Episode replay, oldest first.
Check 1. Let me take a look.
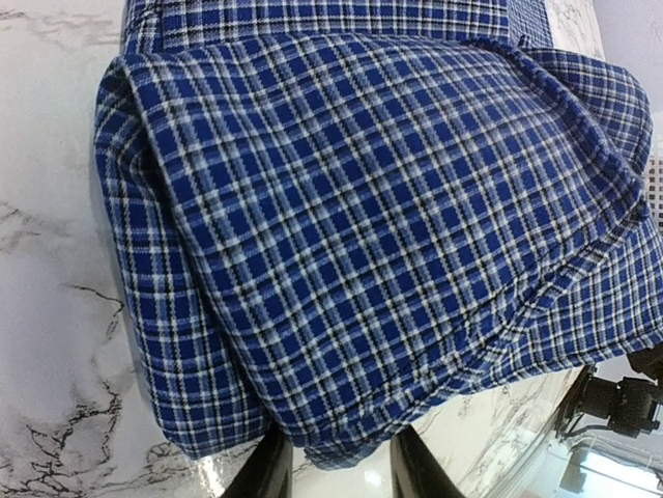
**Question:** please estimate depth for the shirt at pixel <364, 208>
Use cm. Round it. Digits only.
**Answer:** 7

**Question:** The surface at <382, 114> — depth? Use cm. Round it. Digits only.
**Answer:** 7

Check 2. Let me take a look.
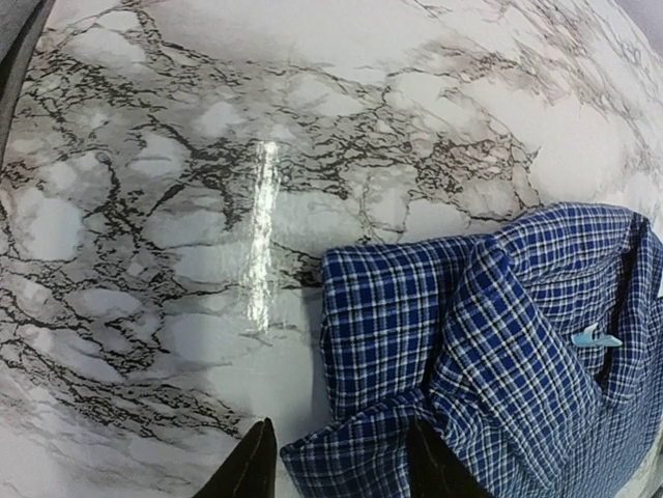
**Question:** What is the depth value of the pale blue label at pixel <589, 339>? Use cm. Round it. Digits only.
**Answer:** 13

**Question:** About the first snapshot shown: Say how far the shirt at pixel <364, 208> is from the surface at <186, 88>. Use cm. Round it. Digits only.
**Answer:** 4

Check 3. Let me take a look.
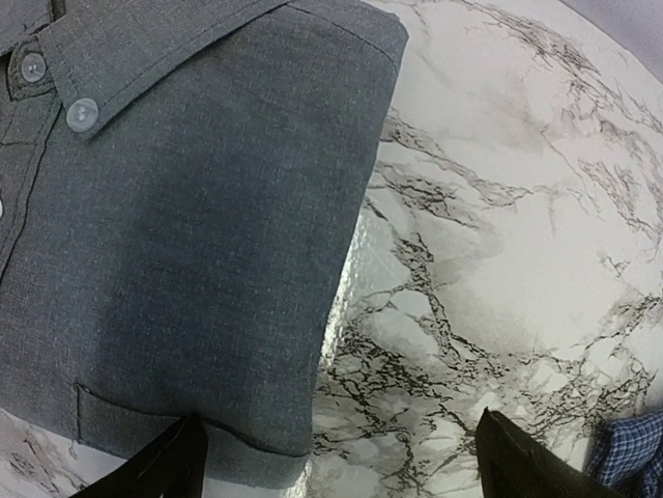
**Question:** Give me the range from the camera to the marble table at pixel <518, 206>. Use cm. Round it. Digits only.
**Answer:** 15

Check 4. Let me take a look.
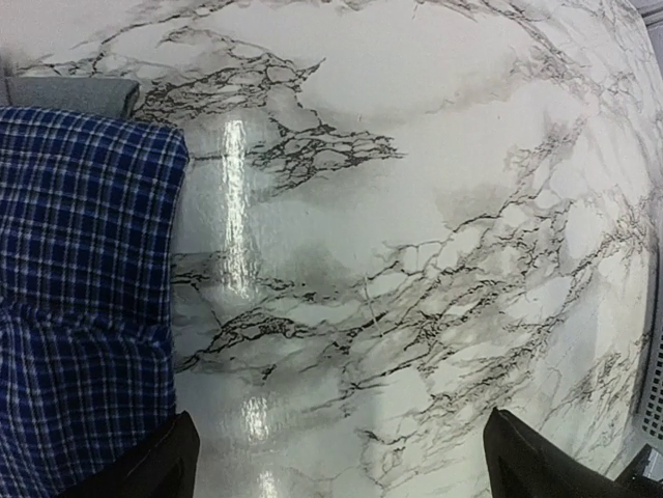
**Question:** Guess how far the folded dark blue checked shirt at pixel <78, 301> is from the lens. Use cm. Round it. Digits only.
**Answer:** 7

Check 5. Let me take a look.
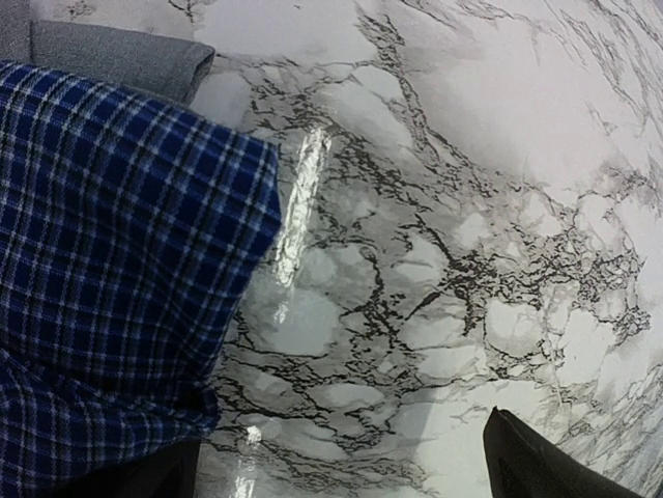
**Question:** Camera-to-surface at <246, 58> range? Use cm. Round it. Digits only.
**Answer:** 9

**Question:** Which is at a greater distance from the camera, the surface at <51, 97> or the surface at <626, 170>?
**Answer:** surface at <626, 170>

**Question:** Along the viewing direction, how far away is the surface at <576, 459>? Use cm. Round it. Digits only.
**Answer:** 17

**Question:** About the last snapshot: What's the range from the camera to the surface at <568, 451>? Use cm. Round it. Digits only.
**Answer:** 16

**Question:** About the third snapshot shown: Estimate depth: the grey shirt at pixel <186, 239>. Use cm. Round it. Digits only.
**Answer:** 10

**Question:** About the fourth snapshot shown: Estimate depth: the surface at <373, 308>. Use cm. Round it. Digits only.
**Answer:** 15

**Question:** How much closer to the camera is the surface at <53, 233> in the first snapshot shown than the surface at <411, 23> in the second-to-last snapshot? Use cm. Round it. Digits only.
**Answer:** 10

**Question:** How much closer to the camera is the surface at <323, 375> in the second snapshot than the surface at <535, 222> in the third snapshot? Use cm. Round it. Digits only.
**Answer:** 3

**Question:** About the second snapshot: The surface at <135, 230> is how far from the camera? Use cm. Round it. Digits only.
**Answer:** 10

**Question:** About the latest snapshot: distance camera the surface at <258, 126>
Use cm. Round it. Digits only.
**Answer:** 10

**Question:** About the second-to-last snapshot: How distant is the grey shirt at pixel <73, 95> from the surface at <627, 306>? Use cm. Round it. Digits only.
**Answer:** 43

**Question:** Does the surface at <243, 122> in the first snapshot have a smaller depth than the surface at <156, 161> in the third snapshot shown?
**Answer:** yes

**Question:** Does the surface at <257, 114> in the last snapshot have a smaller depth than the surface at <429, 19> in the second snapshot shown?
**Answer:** yes

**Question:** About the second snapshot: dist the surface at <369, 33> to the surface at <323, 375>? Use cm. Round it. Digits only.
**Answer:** 14

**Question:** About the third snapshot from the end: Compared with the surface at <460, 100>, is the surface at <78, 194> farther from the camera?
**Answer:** no

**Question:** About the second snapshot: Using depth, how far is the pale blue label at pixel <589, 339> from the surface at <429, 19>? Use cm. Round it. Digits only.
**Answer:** 17

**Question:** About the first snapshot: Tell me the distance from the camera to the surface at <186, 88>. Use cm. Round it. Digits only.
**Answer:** 6

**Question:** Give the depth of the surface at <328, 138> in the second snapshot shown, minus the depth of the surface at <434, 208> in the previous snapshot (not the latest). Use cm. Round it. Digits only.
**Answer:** -4

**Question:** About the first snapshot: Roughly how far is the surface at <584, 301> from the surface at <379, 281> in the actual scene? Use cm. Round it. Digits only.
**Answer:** 7

